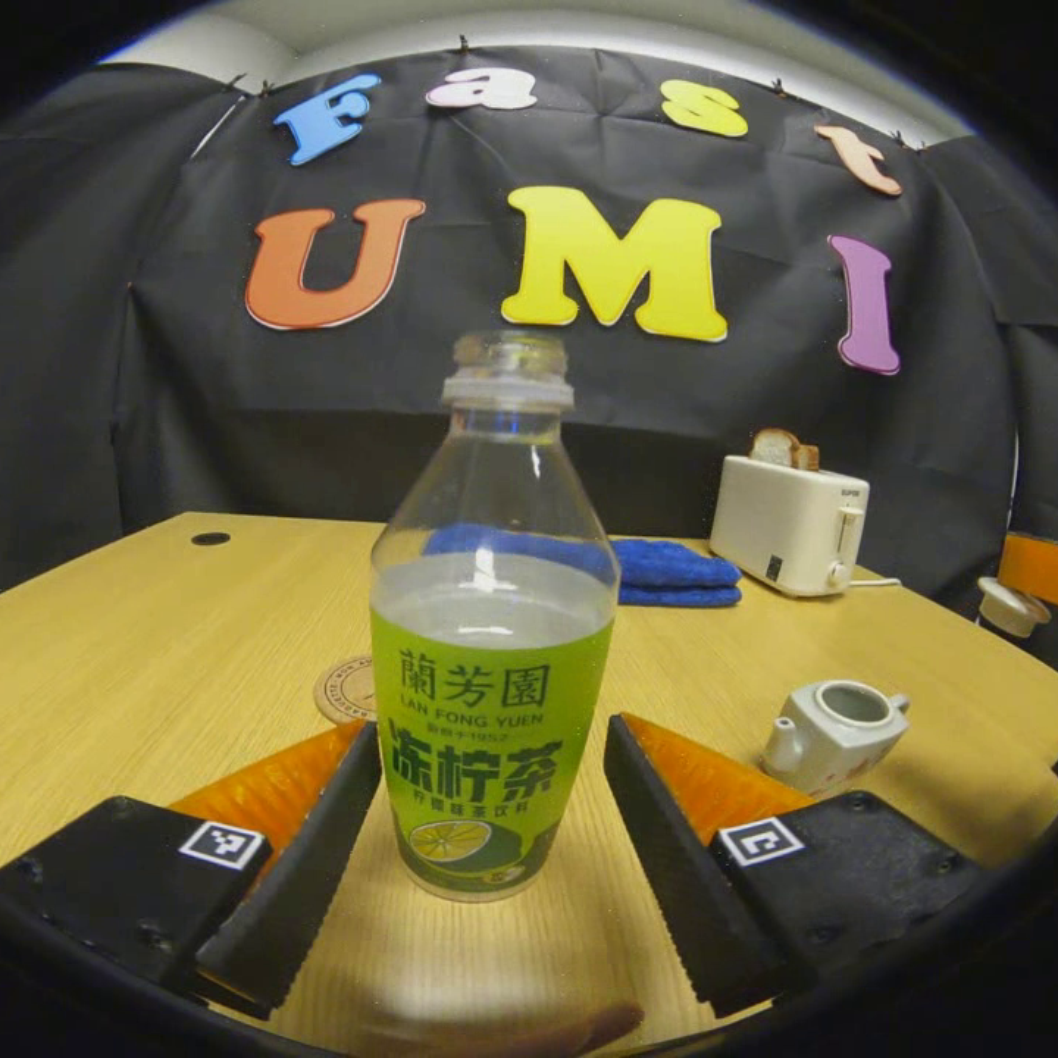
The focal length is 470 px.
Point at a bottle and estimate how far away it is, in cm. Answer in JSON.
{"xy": [492, 647], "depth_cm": 9.4}
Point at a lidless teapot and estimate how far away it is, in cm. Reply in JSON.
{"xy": [832, 732], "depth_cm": 13.8}
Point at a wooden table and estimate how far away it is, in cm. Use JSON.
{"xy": [138, 661], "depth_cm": 24.9}
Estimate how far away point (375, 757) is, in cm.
13.0
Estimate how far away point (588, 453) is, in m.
0.615
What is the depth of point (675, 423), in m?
0.601
